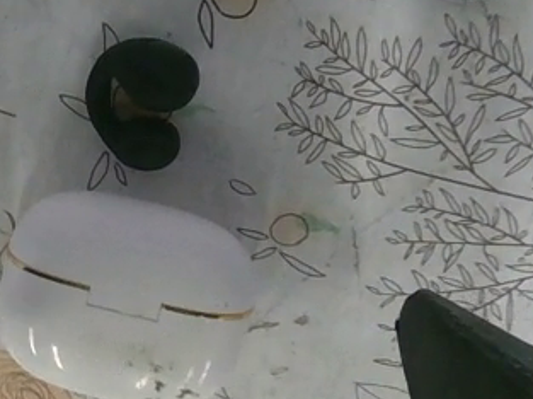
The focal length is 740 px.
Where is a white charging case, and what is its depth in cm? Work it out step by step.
Location: (128, 285)
Opposite edges: (4, 270), (244, 330)
Span in the image = sqrt((244 - 4)^2 + (330 - 270)^2) = 247 px
Actual span: about 5.3 cm
Distance = focal length * actual span / span in the image = 740 * 5.3 / 247 = 15.9 cm
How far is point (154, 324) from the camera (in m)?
0.152
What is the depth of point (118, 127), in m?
0.152
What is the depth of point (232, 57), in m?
0.153
